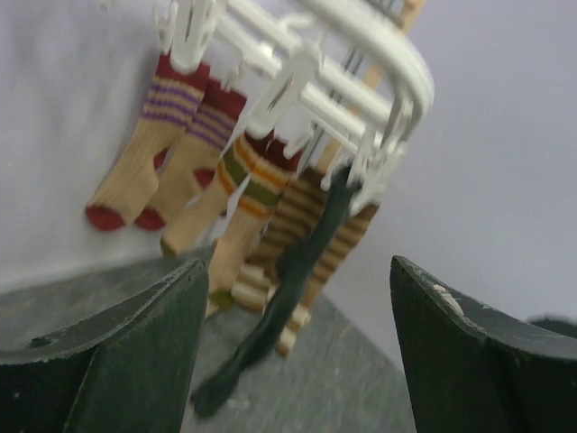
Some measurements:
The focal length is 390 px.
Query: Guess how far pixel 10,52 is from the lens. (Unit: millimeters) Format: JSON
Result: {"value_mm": 430}
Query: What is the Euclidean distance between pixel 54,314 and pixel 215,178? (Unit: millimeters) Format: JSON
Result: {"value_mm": 312}
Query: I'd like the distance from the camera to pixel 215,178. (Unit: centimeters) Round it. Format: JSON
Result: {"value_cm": 65}
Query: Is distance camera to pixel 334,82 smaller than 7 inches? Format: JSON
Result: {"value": false}
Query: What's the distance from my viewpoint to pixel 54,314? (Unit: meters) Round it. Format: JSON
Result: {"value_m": 0.58}
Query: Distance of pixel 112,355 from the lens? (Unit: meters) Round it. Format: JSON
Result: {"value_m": 0.08}
